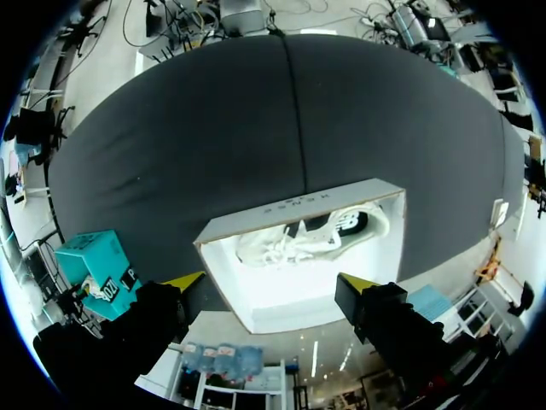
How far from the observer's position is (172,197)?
1.181ft

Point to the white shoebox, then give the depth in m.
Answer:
(380, 257), 0.384 m

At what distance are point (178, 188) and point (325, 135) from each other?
32.4 centimetres

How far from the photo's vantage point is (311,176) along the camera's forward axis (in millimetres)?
346

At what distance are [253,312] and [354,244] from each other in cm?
33.5

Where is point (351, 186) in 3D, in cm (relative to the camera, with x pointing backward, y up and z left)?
(-33.1, 4.6, -15.5)

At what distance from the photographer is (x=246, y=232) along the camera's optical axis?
28.4 cm

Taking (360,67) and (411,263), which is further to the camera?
(411,263)

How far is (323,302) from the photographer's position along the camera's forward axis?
424mm

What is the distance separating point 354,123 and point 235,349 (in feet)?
8.152

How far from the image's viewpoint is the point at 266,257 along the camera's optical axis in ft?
0.975

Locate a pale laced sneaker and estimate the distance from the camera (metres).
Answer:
[307,240], 0.282 metres

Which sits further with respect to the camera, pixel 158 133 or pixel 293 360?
pixel 293 360

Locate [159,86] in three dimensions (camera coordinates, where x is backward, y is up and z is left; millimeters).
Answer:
(-274, 277, 256)

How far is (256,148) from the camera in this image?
0.328 meters

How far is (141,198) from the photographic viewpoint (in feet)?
1.180

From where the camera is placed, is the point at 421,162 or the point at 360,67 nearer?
the point at 360,67

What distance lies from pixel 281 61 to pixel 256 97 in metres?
0.099

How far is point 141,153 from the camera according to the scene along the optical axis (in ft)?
1.062
